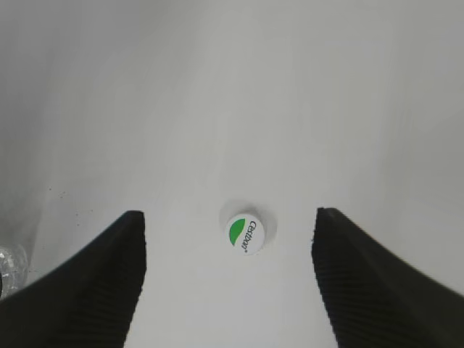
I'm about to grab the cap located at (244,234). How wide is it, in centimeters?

approximately 2.7 cm

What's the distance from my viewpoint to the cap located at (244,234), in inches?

approximately 10.1 in

